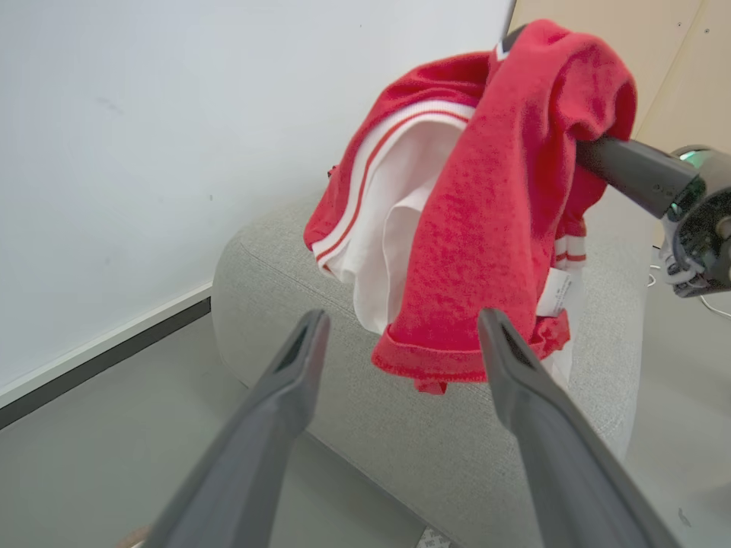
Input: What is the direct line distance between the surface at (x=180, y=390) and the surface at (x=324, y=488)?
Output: That's roughly 31.9 centimeters.
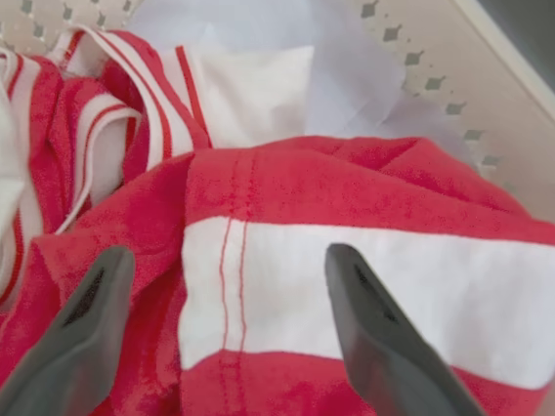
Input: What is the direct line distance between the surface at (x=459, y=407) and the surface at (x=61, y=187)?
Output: That's roughly 15.9 centimeters.
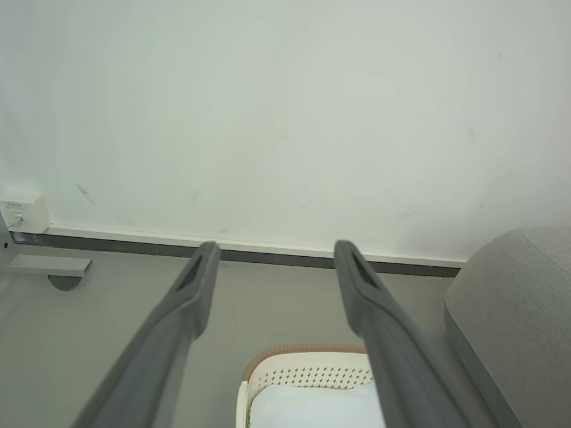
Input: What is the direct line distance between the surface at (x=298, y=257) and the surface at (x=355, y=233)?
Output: That's roughly 17.4 centimeters.
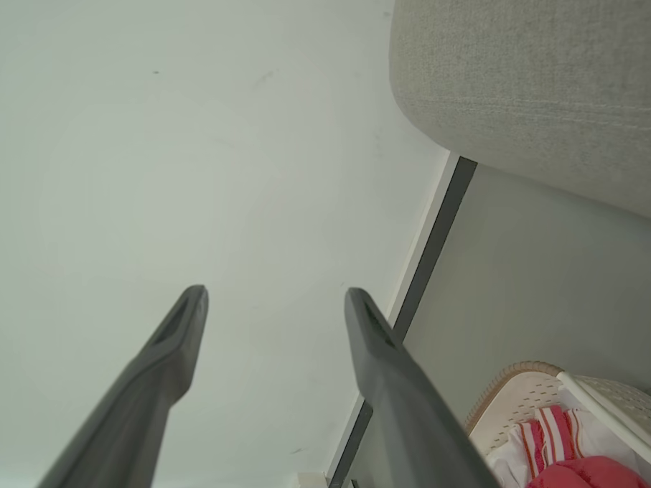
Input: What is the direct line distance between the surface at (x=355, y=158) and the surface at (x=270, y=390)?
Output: That's roughly 58.3 centimeters.
